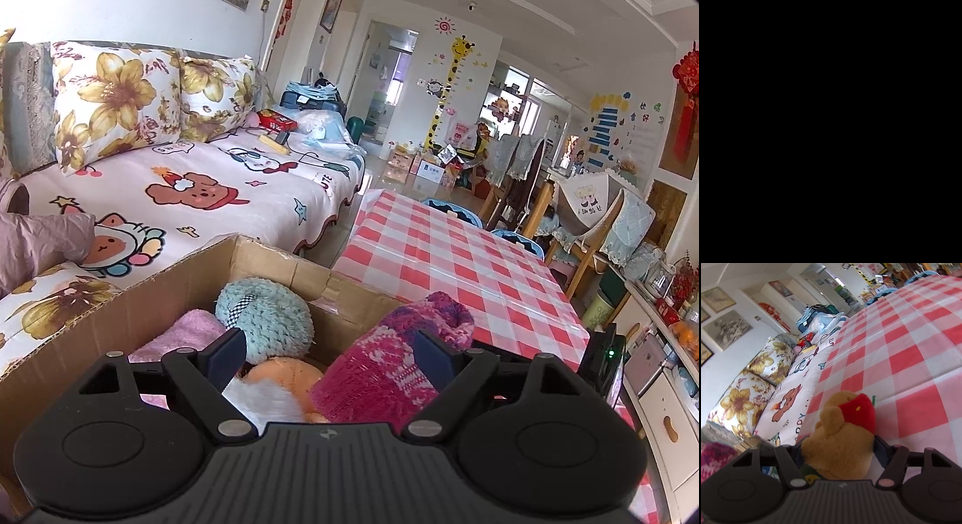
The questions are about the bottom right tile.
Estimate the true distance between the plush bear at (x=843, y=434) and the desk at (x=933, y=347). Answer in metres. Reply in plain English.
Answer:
Roughly 0.18 m.
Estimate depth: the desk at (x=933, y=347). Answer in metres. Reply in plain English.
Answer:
The desk at (x=933, y=347) sits about 0.18 m away.
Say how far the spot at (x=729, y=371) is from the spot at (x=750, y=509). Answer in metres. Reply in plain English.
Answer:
About 1.52 m apart.
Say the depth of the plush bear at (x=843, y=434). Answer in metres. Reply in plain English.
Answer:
I'd say 0.11 m.
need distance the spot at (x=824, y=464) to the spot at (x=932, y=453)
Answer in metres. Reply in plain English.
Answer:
Approximately 0.08 m.
